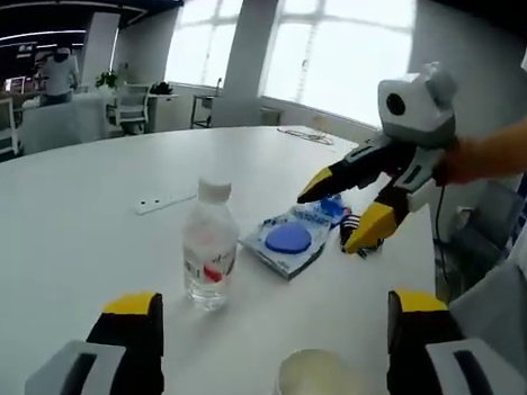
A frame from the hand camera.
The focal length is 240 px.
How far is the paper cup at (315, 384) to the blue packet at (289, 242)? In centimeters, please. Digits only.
28.8
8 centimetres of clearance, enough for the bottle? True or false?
true
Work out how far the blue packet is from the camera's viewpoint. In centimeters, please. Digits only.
43.3
